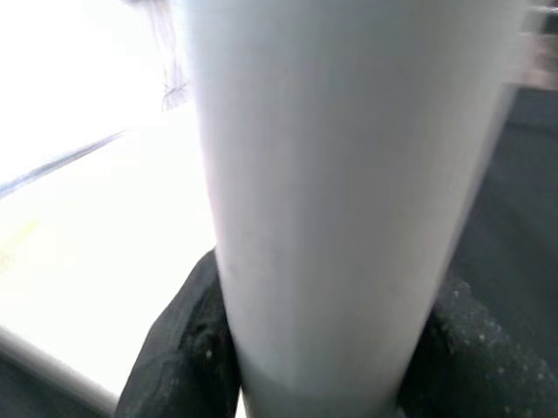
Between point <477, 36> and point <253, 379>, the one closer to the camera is point <477, 36>.
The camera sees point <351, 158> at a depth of 0.05m.
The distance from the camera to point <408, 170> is 0.05m.
